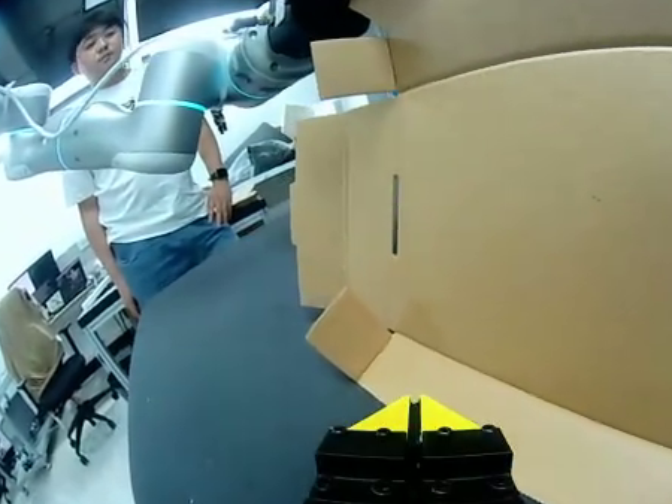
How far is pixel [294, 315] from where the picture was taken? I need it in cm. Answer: Roughly 26.5 cm.
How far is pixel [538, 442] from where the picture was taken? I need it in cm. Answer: Roughly 9.0 cm.
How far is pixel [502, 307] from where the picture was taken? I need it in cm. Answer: Roughly 12.1 cm.
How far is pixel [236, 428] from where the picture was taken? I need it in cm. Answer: Roughly 16.5 cm.
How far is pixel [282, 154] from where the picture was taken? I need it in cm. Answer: Roughly 282.6 cm.
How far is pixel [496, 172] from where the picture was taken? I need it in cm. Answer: Roughly 11.6 cm.
